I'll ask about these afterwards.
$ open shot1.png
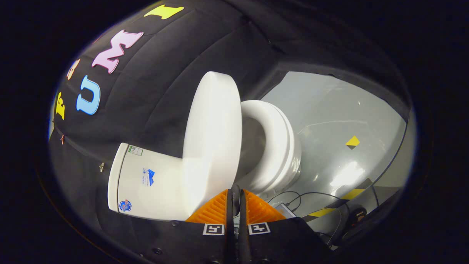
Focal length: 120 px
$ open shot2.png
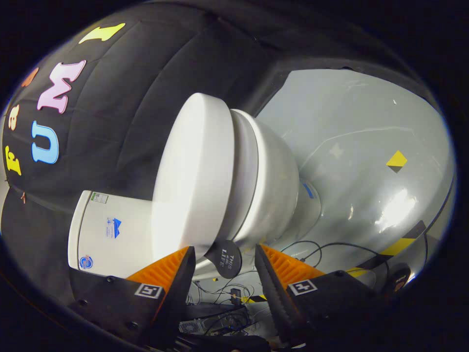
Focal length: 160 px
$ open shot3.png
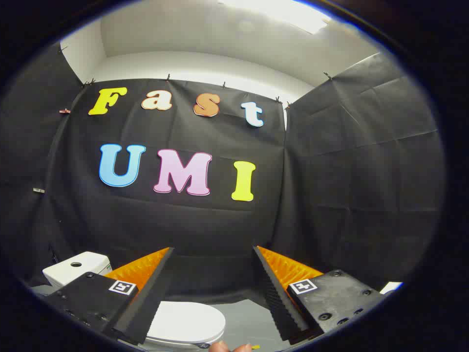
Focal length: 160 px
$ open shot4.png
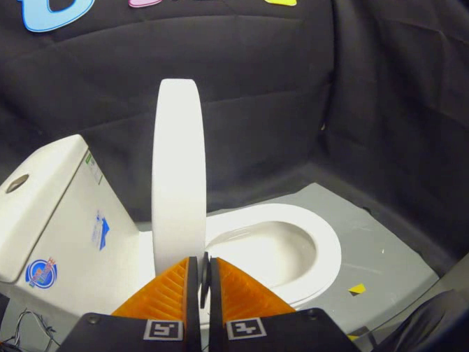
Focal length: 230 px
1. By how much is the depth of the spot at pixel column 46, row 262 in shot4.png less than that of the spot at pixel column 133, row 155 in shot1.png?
0.207 m.
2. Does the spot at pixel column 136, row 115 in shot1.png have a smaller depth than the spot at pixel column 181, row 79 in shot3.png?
Yes.
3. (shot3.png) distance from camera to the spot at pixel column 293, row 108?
Approx. 1.114 m.
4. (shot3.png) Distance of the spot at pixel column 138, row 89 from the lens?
Approx. 0.879 m.
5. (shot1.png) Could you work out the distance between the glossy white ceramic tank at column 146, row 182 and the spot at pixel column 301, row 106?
Approx. 1.092 m.
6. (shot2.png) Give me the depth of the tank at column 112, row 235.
Approx. 0.347 m.
